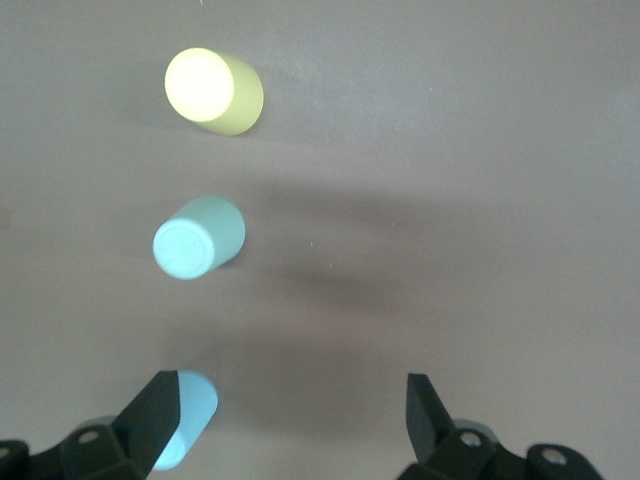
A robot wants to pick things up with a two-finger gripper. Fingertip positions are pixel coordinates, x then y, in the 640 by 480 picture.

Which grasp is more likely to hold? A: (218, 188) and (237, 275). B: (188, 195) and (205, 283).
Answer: B

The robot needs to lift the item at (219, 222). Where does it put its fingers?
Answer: [[171, 203], [224, 274]]

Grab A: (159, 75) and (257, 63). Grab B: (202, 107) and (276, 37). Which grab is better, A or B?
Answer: A

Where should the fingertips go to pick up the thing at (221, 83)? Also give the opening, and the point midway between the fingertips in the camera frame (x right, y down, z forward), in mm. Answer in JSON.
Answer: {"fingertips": [[202, 136], [231, 42]], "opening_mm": 83, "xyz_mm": [-92, -132, 335]}

